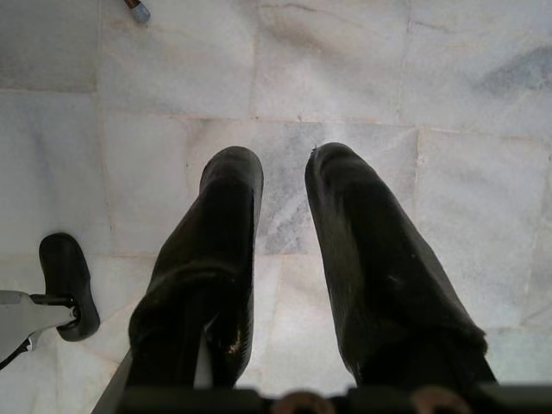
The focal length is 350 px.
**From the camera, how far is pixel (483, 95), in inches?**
27 inches, roughly.

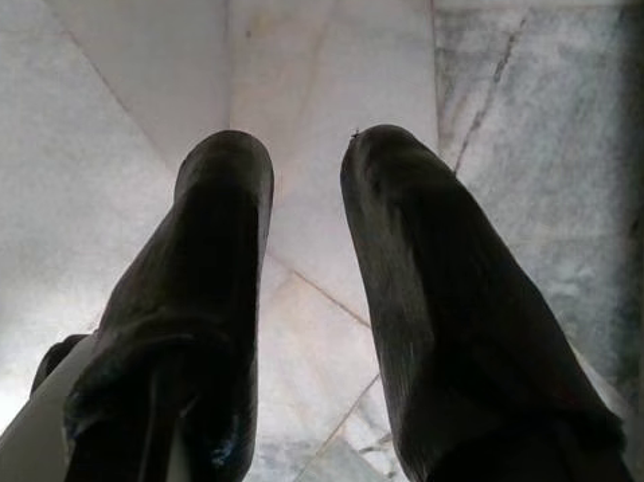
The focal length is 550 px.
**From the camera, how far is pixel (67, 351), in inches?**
11 inches, roughly.

